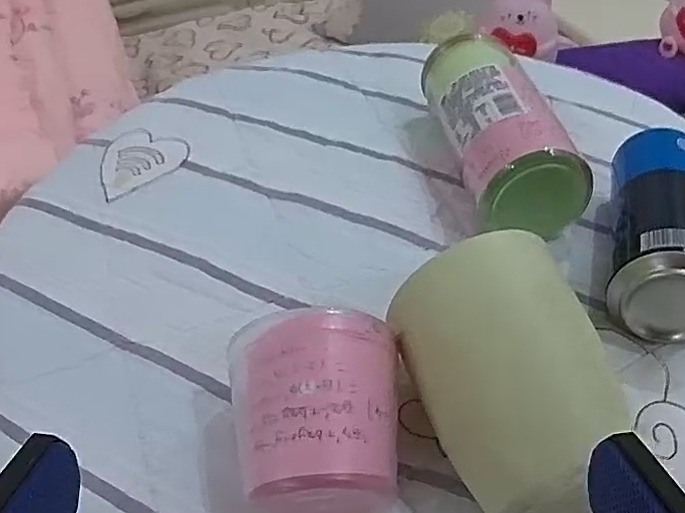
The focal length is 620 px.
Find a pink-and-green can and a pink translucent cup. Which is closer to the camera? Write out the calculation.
Pink-and-green can: pixel (498, 133), depth: about 31.3 cm
Pink translucent cup: pixel (318, 415), depth: about 20.7 cm
Comparison: 20.7 < 31.3
Closer: pink translucent cup
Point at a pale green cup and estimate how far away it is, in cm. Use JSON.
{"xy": [492, 374], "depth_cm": 21.0}
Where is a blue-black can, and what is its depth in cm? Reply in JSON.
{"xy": [664, 234], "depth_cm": 26.0}
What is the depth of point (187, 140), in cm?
40.3
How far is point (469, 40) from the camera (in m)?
0.377
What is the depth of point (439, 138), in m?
0.407
